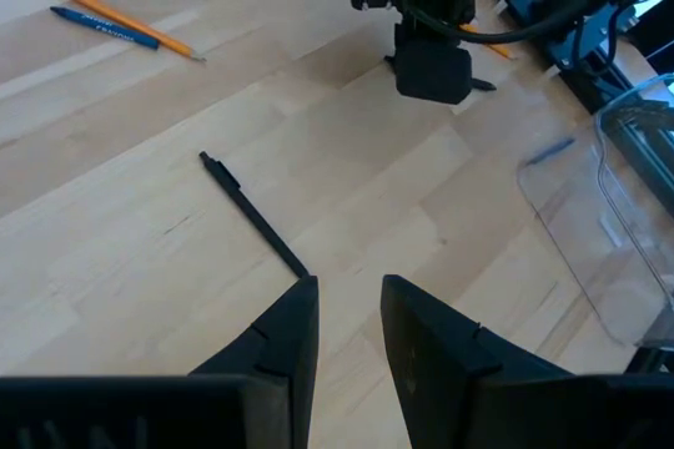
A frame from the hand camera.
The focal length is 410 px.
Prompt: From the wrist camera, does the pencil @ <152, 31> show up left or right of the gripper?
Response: Left

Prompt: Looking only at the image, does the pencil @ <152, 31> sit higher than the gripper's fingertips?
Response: Yes

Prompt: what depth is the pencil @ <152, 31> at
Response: ~0.361 meters

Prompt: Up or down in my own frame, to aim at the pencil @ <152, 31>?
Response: Up

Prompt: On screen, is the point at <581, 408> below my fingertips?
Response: Yes

